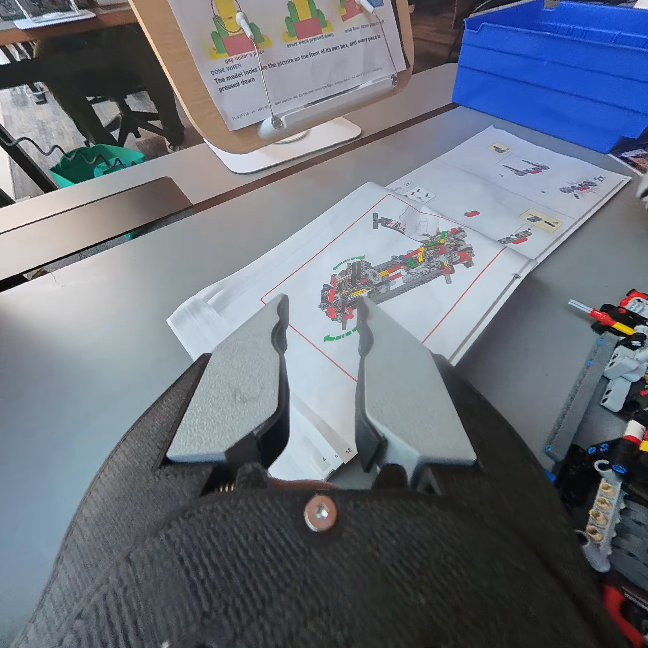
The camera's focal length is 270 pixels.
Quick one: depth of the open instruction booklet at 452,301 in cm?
The open instruction booklet at 452,301 sits 21.8 cm from the camera.
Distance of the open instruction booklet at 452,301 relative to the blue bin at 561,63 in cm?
The blue bin at 561,63 and the open instruction booklet at 452,301 sit about 41.1 cm from each other.
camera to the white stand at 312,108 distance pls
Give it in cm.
The z-distance from the camera to the white stand at 312,108 is 30.6 cm.
